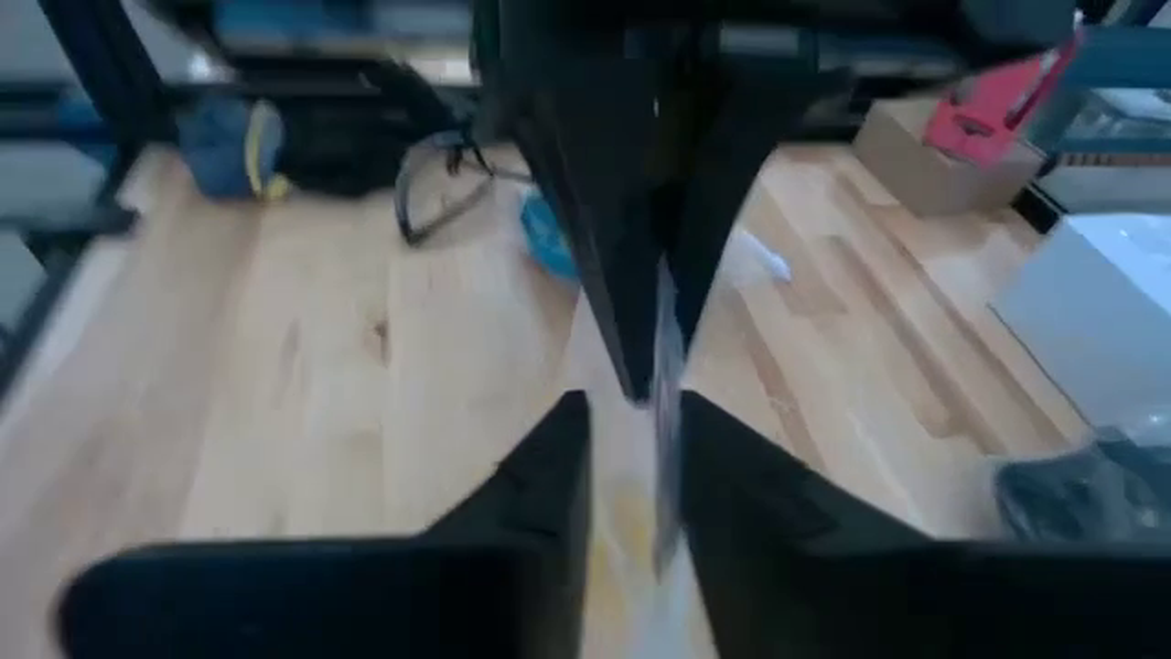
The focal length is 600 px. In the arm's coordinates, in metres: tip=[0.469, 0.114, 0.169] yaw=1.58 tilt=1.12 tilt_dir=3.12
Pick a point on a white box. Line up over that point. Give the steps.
White box: at (1084, 308)
Where the gripper would land: below the image
Offset right in the image ≈ 0.309 m
Offset up in the image ≈ 0.200 m
Image right, in the arm's axes = (cos(yaw), sin(yaw)) = (cos(1.58), sin(1.58)) = (-0.009, 1.000)
Image up, in the arm's axes = (-sin(yaw), cos(yaw)) = (-1.000, -0.009)
Move = offset right · image right + offset up · image up = 0.309 · (-0.009, 1.000) + 0.200 · (-1.000, -0.009) = (-0.203, 0.307) m
Target = tip + move = (0.469, 0.114) + (-0.203, 0.307) = (0.266, 0.421) m
Length of the move = √((-0.203)² + 0.307²) = 0.368 m
Lined up before the move (within 0.02 m)? 0.368 ≥ 0.02, so no
